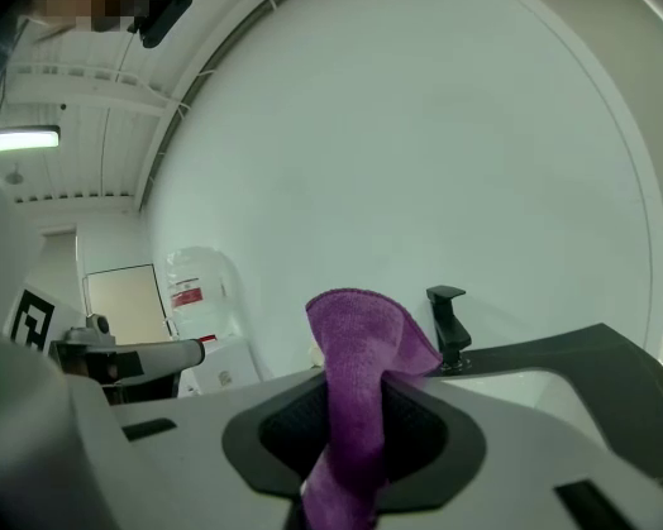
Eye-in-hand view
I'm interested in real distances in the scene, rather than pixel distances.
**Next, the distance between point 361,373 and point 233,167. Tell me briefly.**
approx 101.9 cm

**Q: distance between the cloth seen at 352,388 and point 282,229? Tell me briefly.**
Straight line: 64.4 cm.

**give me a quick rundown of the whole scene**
A gripper with dark jaws holds a purple cloth in front of a plain pale wall. A black faucet stands by a white basin set in a dark counter on the right. On the left there's a lit ceiling light, a black and white marker, part of what looks like robotic equipment, and a clear plastic bag with a red label.

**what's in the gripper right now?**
A purple cloth.

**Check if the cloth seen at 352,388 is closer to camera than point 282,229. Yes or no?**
yes

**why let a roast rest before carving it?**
Resting lets the juices settle back into the meat, so less runs out when you cut it.

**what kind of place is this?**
It's an indoor room with pale walls, a white ribbed ceiling and a sink area with a dark counter.

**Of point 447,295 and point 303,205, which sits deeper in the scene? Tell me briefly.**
It's point 303,205.

